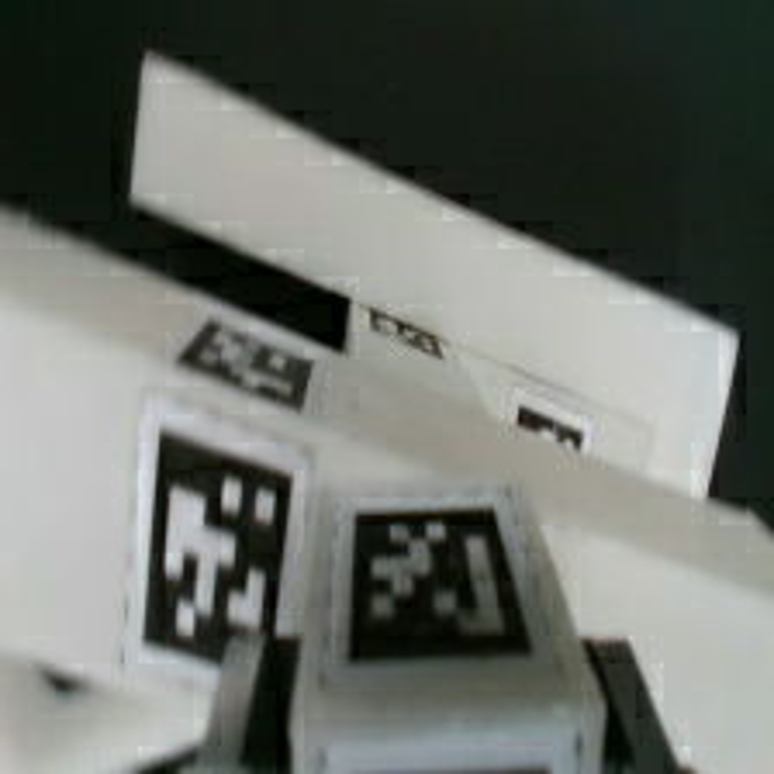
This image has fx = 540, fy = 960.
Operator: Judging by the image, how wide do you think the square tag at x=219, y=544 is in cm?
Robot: 2.6
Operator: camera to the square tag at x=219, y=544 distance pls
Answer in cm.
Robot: 9.1
